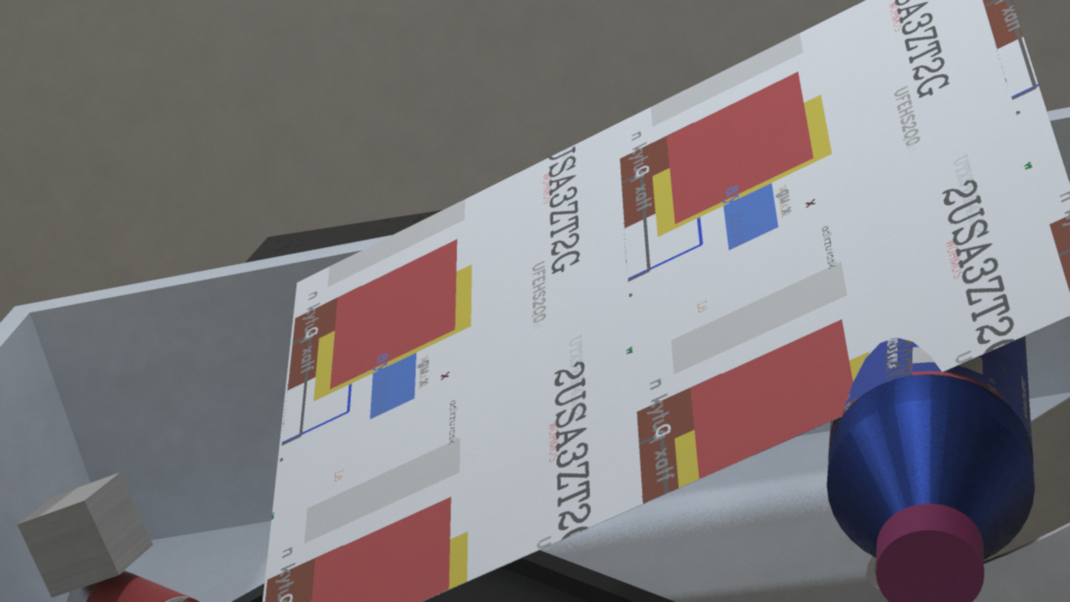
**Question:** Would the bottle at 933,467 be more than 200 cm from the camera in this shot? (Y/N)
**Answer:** N

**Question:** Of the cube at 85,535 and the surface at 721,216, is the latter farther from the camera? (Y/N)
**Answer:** N

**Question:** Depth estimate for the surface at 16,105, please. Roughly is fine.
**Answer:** Somewhere near 369 cm.

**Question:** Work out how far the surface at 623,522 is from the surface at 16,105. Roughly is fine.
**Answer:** roughly 283 cm

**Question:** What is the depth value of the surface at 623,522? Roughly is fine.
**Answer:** Close to 101 cm.

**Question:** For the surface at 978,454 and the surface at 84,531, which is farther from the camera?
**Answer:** The surface at 84,531 is further.

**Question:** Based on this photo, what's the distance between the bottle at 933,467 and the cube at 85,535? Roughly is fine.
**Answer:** Close to 40 cm.

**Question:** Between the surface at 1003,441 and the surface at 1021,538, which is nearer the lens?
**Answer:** The surface at 1003,441 is nearer.

